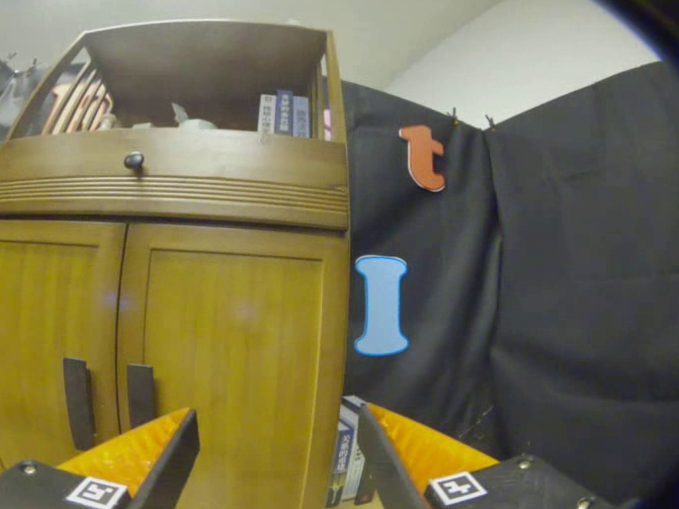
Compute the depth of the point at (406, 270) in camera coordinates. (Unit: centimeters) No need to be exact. Approximately 91 cm.
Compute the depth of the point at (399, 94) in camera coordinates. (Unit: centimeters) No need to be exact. Approximately 214 cm.
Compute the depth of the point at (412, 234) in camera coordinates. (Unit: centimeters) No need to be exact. Approximately 94 cm.
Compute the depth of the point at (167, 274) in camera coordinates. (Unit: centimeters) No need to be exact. Approximately 33 cm.
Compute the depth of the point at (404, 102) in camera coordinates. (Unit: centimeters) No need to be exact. Approximately 111 cm.
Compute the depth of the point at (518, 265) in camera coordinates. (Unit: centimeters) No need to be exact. Approximately 95 cm.
